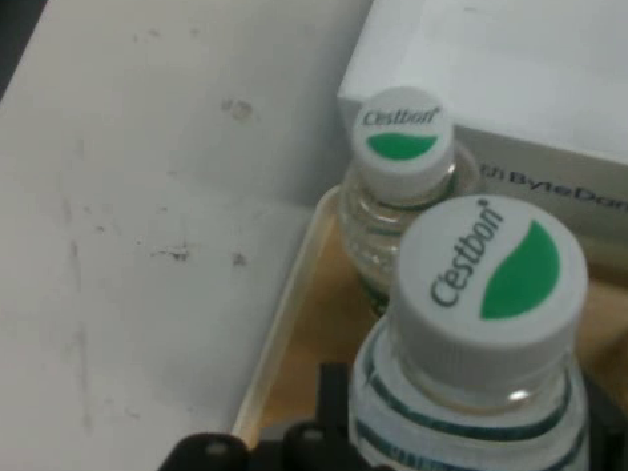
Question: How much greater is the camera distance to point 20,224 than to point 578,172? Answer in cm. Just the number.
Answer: 11.5

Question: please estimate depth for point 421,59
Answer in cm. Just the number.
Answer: 47.0

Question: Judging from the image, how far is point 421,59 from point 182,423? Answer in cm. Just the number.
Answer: 24.5

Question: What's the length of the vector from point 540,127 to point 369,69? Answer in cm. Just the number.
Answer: 10.1

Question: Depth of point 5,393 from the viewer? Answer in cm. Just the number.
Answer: 44.2

